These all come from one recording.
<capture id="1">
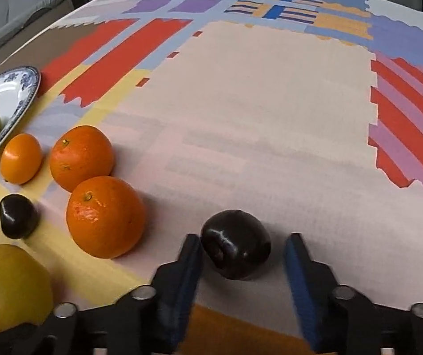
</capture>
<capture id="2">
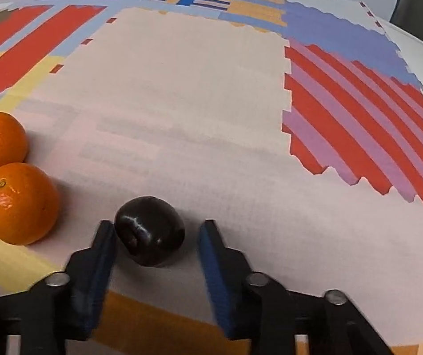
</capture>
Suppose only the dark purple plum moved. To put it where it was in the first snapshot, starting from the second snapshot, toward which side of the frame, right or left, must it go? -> right
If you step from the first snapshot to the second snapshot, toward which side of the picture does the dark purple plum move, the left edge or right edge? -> left edge
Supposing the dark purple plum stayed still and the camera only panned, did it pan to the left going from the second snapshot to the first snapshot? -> yes
